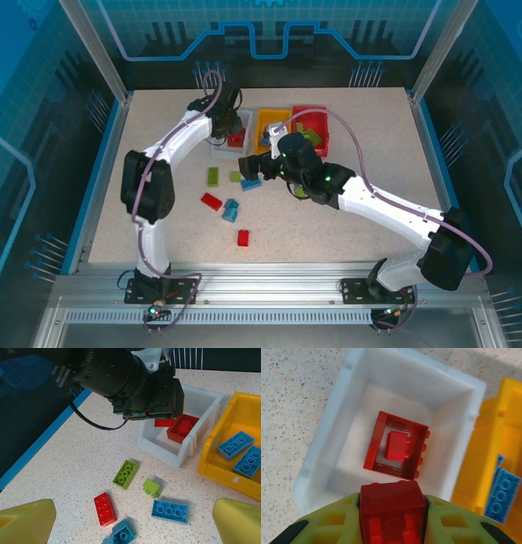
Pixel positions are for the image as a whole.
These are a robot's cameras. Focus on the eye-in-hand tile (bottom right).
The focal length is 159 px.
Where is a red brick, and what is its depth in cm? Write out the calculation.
Location: (391, 505)
Opposite edges: (359, 512), (427, 512)
Apparent size = 427 - 359 = 68 px
Actual size ≈ 3.0 cm
Distance = focal length * actual size / apparent size = 159 * 3.0 / 68 = 7.0 cm
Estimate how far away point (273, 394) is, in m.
0.19
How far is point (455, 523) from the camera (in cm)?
6.2
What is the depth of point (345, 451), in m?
0.20
